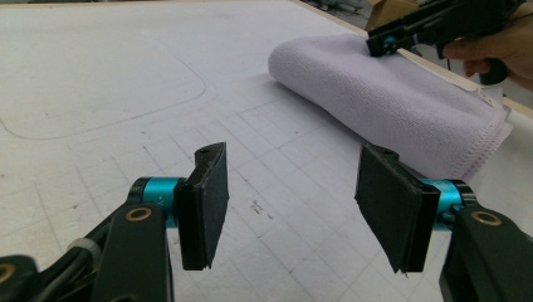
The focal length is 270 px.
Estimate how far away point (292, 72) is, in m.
0.243
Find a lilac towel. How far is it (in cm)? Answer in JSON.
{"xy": [430, 120], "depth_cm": 18.7}
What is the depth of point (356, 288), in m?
0.138
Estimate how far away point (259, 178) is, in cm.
17.9
